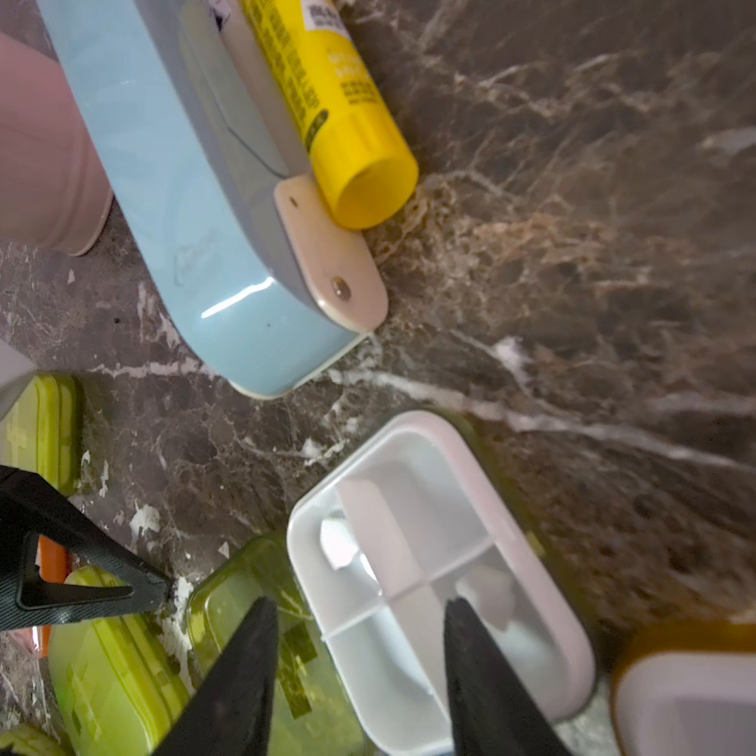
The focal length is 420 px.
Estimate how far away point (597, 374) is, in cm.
9.5
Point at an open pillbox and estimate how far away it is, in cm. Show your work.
Pixel: (436, 556)
Endpoints: (322, 640), (537, 542)
Span in the image = √((537 - 322)² + (640 - 542)²) = 236 px
Real span ≈ 6.3 cm
Depth = focal length × real span / span in the image = 420 × 6.3 / 236 = 11.2 cm
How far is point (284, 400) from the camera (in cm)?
15.2
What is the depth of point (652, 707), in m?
0.076
